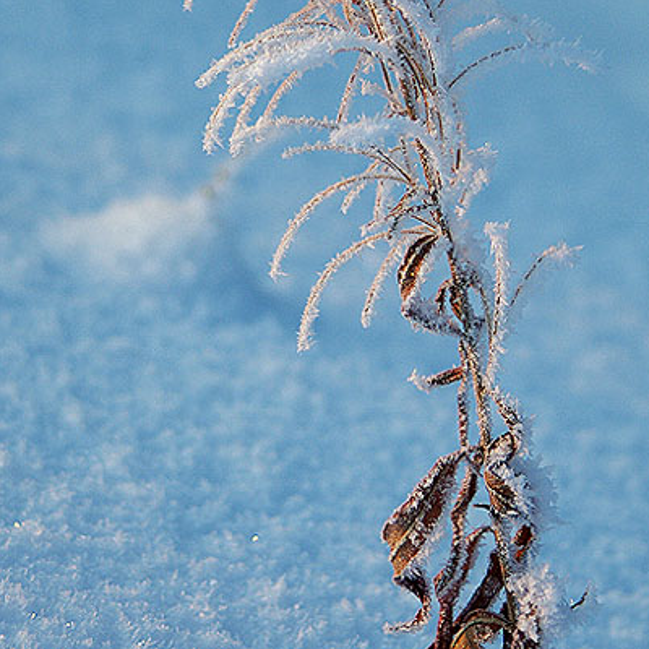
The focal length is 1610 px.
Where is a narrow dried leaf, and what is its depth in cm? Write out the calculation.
Location: (419, 513)
Opposite edges: (393, 573), (455, 451)
Size in the image = sqrt((455 - 393)^2 + (573 - 451)^2) = 137 px
Real size: about 4.0 cm
Distance from the camera = focal length * real size / size in the image = 1610 * 4.0 / 137 = 47.0 cm
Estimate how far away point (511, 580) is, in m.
0.469
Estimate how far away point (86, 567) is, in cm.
61.6
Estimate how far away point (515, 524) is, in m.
0.468
